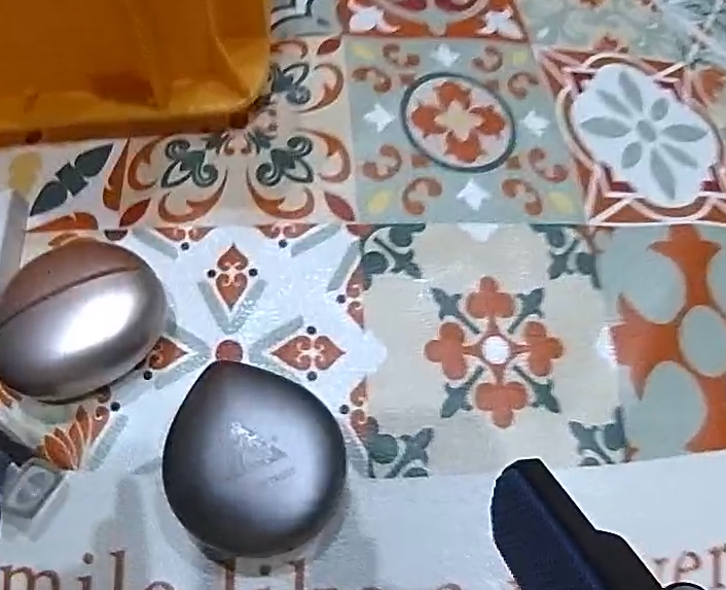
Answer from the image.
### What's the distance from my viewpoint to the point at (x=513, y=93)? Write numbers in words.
twenty-seven centimetres

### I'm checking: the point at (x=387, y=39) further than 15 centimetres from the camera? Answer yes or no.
yes

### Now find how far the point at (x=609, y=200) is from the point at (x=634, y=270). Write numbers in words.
three centimetres

